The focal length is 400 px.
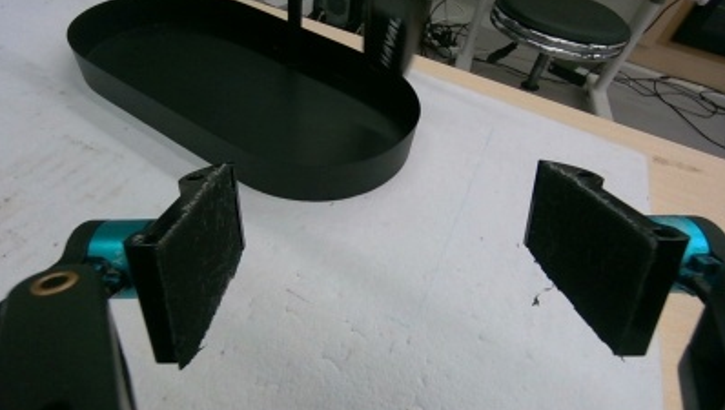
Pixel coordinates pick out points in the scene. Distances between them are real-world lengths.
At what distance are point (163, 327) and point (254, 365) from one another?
4.48 inches

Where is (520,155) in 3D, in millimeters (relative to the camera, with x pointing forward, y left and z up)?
(312, -123, 38)

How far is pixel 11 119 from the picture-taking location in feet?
0.865

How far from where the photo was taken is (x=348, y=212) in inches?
9.71

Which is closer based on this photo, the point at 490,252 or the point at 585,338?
the point at 585,338

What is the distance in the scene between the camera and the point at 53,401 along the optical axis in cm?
4.4

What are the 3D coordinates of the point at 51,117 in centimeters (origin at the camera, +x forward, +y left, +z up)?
(27.1, 21.8, 6.1)

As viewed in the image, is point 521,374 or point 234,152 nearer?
point 521,374

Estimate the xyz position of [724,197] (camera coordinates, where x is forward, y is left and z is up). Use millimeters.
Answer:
(341, -306, 6)

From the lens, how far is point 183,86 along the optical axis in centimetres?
31.5

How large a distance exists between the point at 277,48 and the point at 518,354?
317mm

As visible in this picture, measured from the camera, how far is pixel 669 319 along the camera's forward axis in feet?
0.733

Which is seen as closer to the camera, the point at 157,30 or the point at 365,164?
the point at 365,164

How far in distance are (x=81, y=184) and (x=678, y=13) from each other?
2.494m

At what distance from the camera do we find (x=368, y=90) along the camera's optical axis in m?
0.332

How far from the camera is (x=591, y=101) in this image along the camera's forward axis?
165.3 cm

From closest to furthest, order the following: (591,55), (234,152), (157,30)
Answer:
1. (234,152)
2. (157,30)
3. (591,55)

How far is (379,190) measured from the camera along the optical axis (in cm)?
26.4

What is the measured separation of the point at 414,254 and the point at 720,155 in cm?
194.3

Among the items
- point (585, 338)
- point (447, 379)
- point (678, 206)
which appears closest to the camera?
point (447, 379)

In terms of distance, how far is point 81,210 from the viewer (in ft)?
0.720

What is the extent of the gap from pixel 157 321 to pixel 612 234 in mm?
92

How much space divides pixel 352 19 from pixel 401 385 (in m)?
1.566
